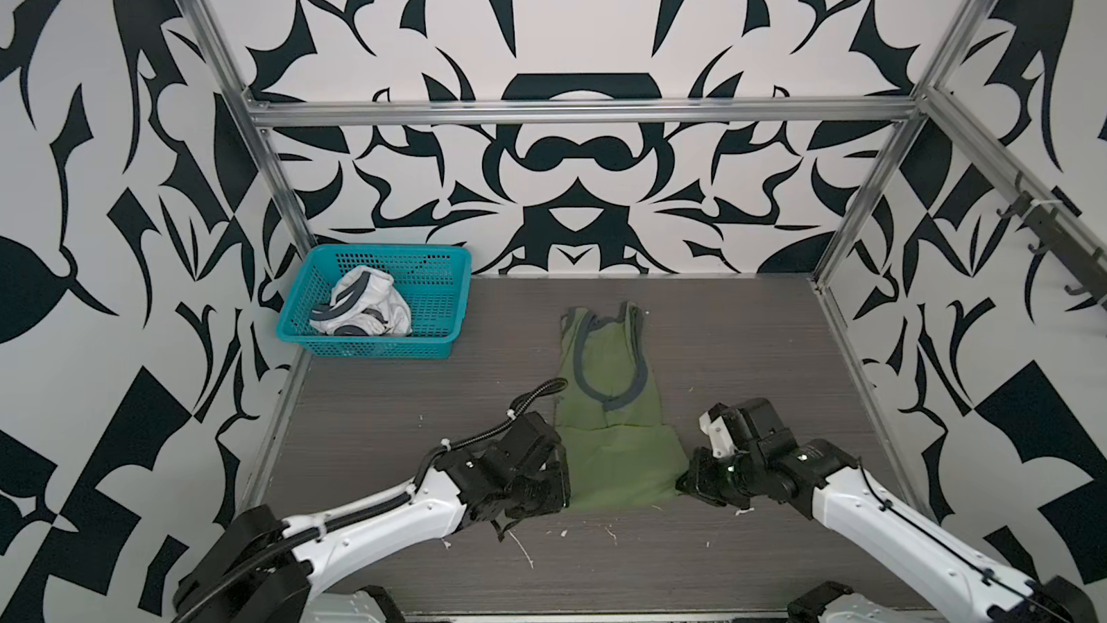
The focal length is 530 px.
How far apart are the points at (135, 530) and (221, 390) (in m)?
0.256
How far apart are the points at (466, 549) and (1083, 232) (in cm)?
95.4
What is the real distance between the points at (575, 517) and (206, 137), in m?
0.893
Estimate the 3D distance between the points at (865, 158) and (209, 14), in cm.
118.1
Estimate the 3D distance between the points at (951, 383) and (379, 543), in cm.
92.6
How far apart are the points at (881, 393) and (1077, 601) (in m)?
0.718
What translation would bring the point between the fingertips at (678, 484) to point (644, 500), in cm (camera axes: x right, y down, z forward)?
-5.4, 2.3, -0.7
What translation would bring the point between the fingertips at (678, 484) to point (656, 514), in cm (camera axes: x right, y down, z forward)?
-2.3, 6.7, 5.7
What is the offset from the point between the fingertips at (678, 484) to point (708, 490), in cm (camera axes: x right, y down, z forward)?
1.8, -2.3, -10.3
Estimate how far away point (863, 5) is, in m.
0.839
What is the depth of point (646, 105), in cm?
93.6
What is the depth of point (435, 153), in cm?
104.2
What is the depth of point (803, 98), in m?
0.952
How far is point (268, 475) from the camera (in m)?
0.953
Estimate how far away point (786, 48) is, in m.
0.890
